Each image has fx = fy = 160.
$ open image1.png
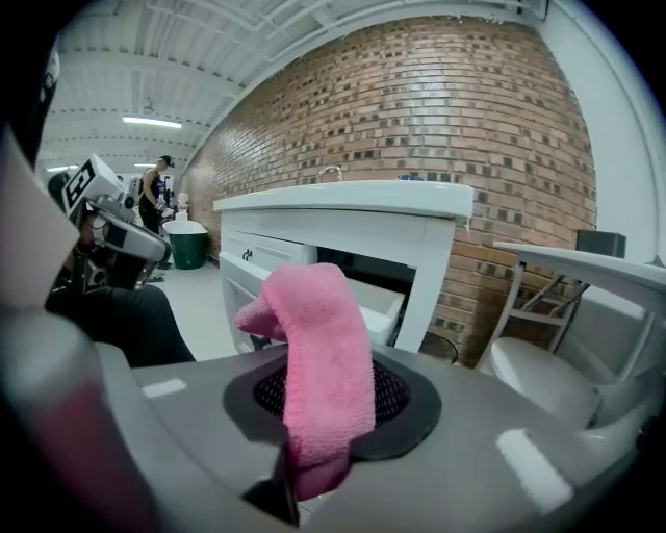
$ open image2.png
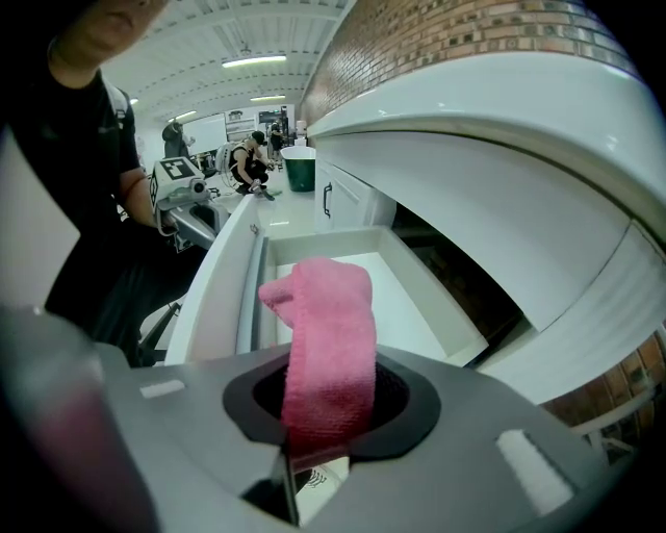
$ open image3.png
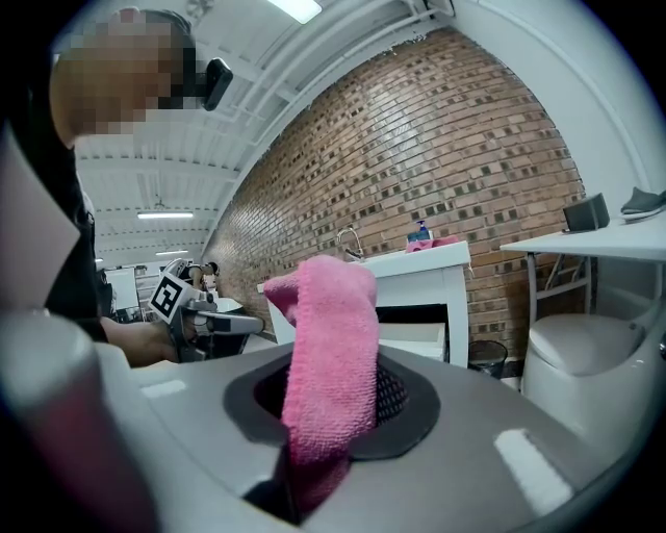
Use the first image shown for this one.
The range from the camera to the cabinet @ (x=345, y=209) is 326mm.
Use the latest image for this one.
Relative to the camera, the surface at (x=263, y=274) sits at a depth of 1867mm.
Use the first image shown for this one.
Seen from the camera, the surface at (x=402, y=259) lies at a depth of 281mm.
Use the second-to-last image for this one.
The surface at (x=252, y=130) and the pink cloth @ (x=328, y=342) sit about 5818mm from each other.
